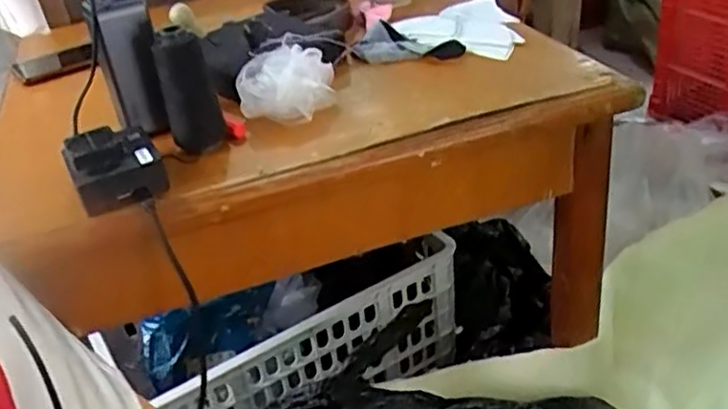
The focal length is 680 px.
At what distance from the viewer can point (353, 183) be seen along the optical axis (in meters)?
0.622

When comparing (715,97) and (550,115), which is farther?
(715,97)

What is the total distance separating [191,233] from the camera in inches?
23.49

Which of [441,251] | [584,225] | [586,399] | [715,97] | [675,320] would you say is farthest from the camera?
[715,97]

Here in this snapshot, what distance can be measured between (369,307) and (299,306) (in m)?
0.102

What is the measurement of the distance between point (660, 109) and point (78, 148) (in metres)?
1.524

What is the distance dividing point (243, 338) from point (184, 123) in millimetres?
382

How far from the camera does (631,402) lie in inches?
36.36

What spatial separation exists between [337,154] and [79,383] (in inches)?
13.34

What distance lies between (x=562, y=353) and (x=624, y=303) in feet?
1.294

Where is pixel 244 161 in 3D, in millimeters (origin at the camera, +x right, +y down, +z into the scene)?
(-109, -39, 622)

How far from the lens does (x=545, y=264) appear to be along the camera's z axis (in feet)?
4.038

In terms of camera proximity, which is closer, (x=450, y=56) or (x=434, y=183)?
(x=434, y=183)

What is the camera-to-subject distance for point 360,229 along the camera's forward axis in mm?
664

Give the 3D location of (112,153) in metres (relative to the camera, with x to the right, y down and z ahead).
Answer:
(-0.215, -0.044, 0.582)

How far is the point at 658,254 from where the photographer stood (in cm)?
120.6

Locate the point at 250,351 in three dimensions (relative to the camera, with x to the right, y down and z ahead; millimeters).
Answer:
(-142, 185, 858)

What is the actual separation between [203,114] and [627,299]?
2.808 ft

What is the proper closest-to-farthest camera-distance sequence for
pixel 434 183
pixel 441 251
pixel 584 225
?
pixel 434 183, pixel 584 225, pixel 441 251

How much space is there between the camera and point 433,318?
102.7cm

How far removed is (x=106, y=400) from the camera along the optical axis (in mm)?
335

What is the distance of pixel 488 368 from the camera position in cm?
88.1

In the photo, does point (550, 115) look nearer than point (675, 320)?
Yes
